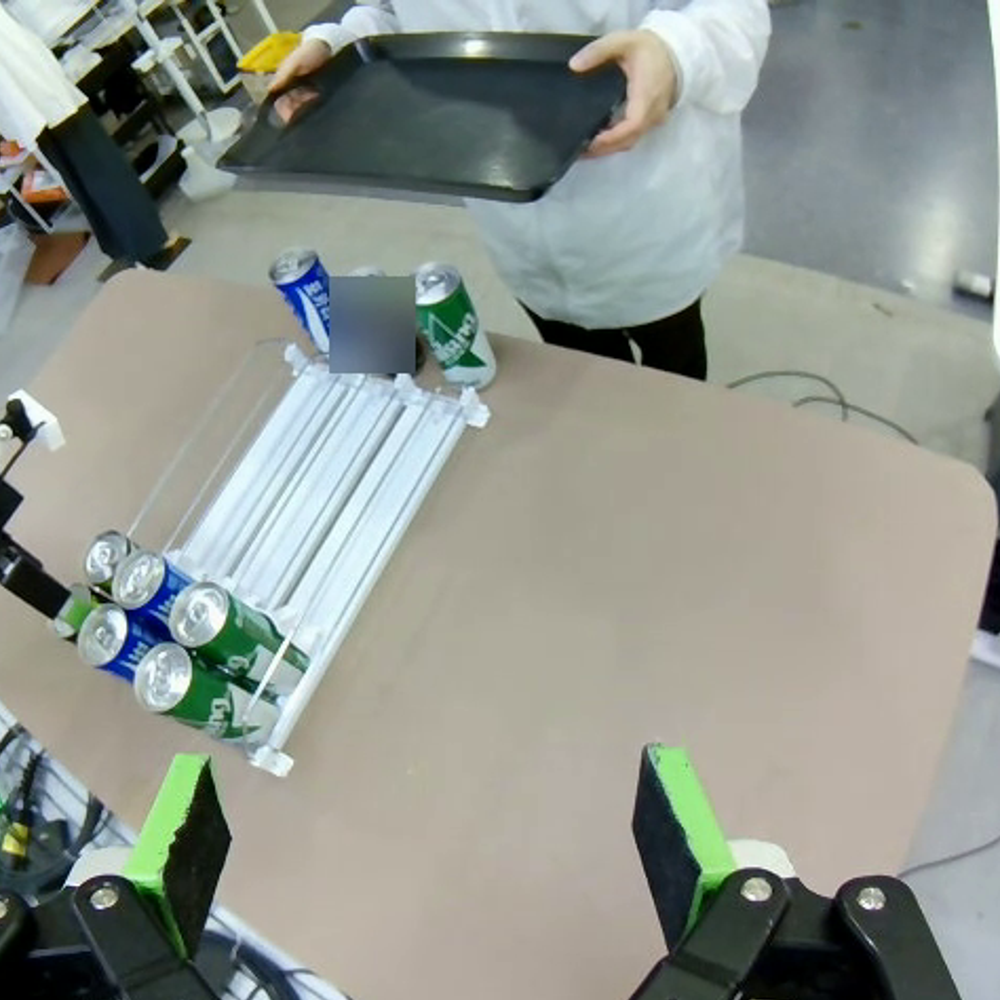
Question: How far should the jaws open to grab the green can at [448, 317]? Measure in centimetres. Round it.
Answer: It measures about 5 cm.

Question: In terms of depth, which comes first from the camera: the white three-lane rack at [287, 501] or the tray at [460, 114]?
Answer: It looks like the tray is nearer.

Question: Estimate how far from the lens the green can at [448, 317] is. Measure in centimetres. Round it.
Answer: Roughly 65 cm from the viewpoint.

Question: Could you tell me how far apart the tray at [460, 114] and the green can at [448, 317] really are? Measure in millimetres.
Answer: Around 192 mm.

